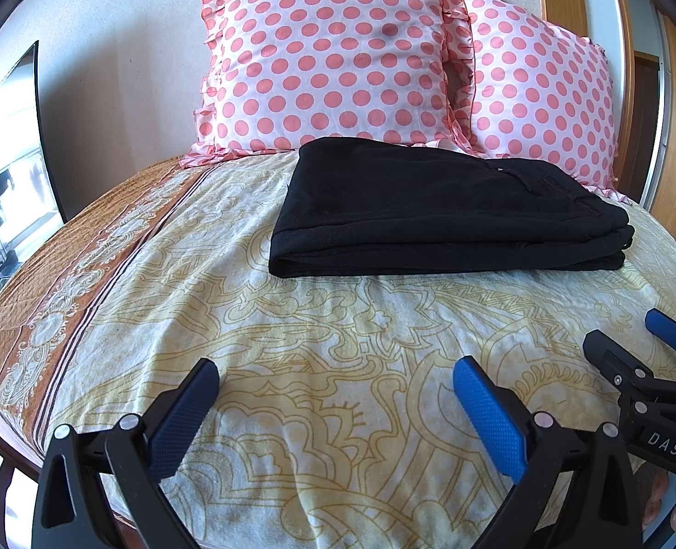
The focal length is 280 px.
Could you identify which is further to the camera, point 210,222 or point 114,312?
point 210,222

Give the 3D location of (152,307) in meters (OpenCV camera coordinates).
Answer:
(-0.110, 0.018, 0.141)

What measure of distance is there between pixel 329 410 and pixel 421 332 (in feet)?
0.19

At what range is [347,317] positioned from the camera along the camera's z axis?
0.14 meters

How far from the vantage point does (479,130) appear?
1.357 feet

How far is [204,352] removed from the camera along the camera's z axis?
0.393 feet

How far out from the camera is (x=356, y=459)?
8.3 centimetres

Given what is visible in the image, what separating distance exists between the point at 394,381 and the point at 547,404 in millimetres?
72

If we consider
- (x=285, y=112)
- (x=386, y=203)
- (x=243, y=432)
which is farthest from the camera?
(x=285, y=112)

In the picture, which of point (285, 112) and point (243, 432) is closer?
point (243, 432)

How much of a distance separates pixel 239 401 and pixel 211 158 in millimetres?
447

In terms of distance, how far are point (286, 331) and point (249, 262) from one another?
2.59 inches

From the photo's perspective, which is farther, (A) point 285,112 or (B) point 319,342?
(A) point 285,112

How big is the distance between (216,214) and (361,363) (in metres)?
0.20

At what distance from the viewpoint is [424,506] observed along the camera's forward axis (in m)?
0.07

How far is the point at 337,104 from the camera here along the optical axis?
379 millimetres

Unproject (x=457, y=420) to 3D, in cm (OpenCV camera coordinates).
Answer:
(4.7, 5.6, 9.2)

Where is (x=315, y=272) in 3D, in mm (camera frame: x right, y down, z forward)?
(-13, -1, 162)

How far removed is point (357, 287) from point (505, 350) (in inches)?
3.37

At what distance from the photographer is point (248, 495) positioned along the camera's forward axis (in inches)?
2.77

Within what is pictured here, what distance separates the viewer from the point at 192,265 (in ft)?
0.57

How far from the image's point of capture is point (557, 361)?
0.347ft

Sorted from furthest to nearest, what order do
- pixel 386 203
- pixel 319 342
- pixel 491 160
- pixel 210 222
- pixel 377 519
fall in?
1. pixel 491 160
2. pixel 210 222
3. pixel 386 203
4. pixel 319 342
5. pixel 377 519
